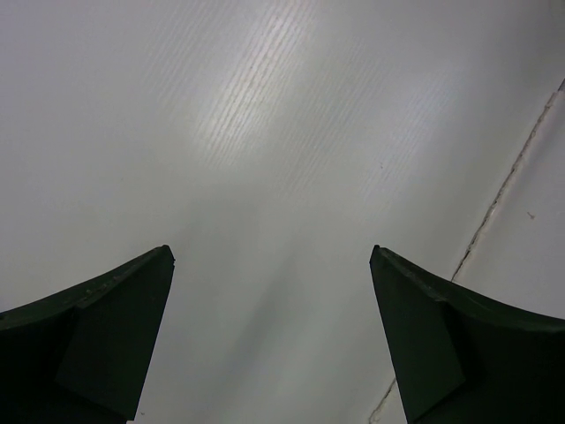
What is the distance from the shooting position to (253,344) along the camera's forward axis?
316 millimetres

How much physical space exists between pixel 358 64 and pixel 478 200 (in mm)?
178

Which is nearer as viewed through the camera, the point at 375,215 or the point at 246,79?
the point at 246,79

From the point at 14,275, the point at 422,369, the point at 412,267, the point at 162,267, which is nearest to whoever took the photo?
the point at 422,369

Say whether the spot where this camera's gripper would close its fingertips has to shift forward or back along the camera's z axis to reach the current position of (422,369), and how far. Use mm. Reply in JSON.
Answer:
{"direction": "back", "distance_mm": 53}

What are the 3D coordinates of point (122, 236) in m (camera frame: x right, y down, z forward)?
(-0.136, 0.020, 0.285)

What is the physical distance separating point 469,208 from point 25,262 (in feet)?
1.309

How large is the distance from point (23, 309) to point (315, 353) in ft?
0.927

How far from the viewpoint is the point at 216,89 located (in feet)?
0.942

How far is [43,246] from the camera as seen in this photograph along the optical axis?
27.5 centimetres

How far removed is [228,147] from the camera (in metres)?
0.294

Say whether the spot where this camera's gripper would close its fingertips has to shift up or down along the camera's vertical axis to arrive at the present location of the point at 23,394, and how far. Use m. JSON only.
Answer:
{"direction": "down", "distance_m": 0.017}

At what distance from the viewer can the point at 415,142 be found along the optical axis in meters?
0.324

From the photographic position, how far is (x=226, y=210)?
0.299 meters

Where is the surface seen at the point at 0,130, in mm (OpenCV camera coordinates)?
(-218, -63, 261)

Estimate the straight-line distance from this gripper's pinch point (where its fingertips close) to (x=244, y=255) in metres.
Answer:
0.161

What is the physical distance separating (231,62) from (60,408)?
10.60 inches

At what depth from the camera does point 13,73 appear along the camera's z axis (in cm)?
25.9

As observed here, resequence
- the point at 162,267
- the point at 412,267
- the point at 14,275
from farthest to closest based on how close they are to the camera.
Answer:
1. the point at 14,275
2. the point at 162,267
3. the point at 412,267

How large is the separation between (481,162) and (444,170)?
0.041m

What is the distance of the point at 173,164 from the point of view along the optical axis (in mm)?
287

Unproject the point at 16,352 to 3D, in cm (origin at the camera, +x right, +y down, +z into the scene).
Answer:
(-5.1, 2.6, 6.5)

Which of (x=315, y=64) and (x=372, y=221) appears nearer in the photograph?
(x=315, y=64)

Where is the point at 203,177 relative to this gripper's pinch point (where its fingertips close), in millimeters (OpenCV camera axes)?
(-63, -47, 143)

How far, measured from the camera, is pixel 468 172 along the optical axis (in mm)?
337

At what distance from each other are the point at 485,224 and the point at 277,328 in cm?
22.9

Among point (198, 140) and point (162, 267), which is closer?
point (162, 267)
